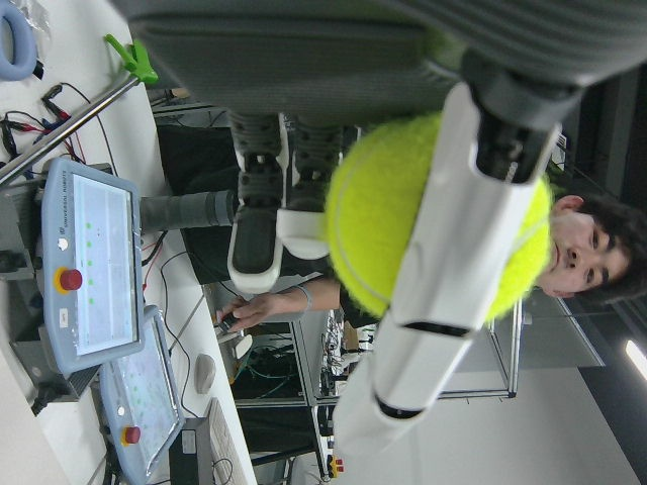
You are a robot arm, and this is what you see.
Q1. Now find how far the spot at (570, 88) is from the ball at pixel (404, 223). In centimeters, please.
A1. Just about 4.2 centimetres.

Q2. Under 30 centimetres from the camera, the spot at (99, 229)? (Y/N)
A2. N

Q3. Estimate depth: the ball at pixel (404, 223). In centimeters, please.
A3. The depth is 10.0 centimetres.

Q4. How long would a straight line from the spot at (266, 152) to the spot at (99, 229) be in centimeters?
A4. ~61.5 centimetres

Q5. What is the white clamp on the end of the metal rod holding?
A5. The clamp is green, not white, and it isn't clearly holding anything else.

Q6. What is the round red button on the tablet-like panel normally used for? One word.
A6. Stopping

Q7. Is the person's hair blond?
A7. No, it's dark.

